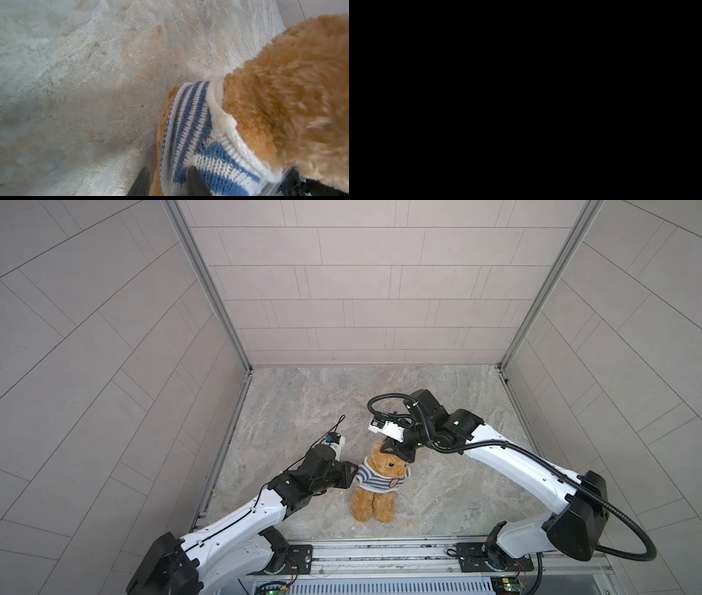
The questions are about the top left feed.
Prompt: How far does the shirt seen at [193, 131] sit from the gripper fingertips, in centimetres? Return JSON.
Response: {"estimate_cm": 3.1}

